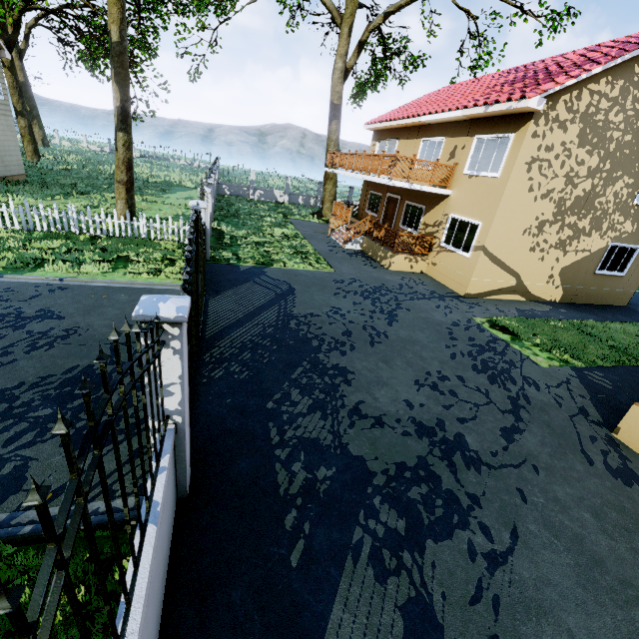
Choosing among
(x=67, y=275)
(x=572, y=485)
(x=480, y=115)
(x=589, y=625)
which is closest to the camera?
(x=589, y=625)

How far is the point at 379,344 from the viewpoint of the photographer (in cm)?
824

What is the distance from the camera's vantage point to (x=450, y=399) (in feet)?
21.6

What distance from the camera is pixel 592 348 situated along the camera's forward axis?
33.9 ft

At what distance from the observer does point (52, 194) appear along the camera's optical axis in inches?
674

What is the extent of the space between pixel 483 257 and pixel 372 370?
8267mm

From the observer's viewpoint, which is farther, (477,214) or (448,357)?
(477,214)

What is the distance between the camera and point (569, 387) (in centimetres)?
780

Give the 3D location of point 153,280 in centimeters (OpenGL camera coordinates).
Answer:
(-506, 120, -973)

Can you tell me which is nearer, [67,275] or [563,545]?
[563,545]

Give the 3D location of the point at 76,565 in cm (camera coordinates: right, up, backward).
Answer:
(-232, -235, -305)

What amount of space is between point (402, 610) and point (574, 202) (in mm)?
14855

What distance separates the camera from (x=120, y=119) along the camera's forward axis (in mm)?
12375

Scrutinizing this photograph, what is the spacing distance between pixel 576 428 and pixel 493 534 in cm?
372

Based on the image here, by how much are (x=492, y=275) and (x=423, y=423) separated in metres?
9.56

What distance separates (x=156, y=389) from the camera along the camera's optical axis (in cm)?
266

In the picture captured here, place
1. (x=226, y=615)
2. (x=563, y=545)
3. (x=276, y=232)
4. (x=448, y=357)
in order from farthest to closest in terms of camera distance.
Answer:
(x=276, y=232)
(x=448, y=357)
(x=563, y=545)
(x=226, y=615)

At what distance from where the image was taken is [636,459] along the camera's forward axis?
584 centimetres

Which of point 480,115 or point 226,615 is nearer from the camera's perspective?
point 226,615

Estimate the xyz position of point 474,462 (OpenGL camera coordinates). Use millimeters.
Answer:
(2508, -2314, -5160)

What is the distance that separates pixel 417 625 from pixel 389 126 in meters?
21.1

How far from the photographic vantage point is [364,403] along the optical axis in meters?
6.05

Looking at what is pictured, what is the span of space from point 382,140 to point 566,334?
15743 millimetres
